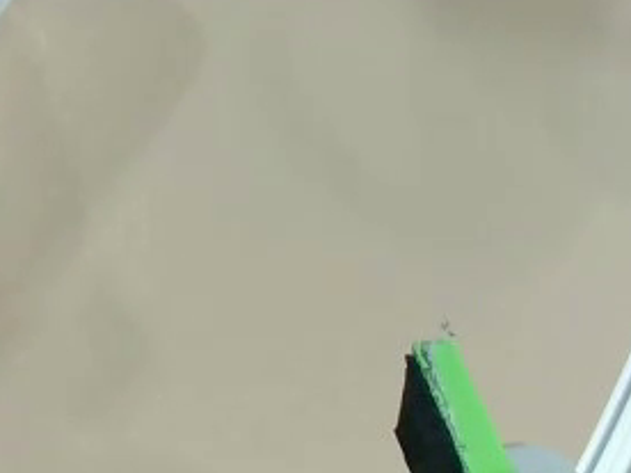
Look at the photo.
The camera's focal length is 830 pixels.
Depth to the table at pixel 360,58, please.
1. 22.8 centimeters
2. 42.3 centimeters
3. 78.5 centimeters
2. 42.3 centimeters
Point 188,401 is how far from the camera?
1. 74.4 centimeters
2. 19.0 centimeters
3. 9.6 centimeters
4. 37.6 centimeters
4. 37.6 centimeters
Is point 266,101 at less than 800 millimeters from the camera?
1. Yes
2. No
1. Yes
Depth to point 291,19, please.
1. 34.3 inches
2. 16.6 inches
2. 16.6 inches
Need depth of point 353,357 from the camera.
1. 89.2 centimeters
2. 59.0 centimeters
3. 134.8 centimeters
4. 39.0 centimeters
4. 39.0 centimeters
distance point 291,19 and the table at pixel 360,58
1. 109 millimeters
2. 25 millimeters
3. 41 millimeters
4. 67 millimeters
3. 41 millimeters
